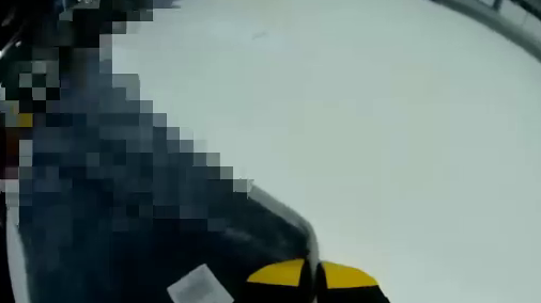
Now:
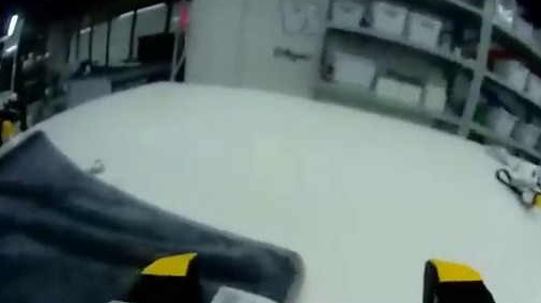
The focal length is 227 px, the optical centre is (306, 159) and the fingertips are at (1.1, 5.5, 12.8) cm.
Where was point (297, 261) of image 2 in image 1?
[309, 242]
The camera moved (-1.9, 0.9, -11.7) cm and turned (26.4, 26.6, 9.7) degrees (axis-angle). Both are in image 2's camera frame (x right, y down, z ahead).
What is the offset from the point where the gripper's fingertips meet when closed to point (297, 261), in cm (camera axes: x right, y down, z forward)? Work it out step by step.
In image 1: (309, 242)
Lens distortion: small
With the camera's turn undone = (309, 242) rotated by (-26.4, -26.6, -9.7) degrees = (207, 430)
Shift in y = 430 − 261 = 169 px
Pixels from centre = 430 − 159 = 271 px
Depth = (focal length × move down − pixels from centre × move ahead) / shift = (227 × 0.9 − 271 × (-11.7)) / 169 = (204.3 − (-3170.7)) / 169 = 3375 / 169 = 20.0 cm
Right of the camera ≈ -0.9 cm
Down from the camera ≈ 9.7 cm
Offset = (right, down, depth) − fingertips = (-0.9, 9.7, 20.0) − (1.1, 5.5, 12.8) = (-2.0, 4.2, 7.2) cm
Would closing now pinch that exact spot? no
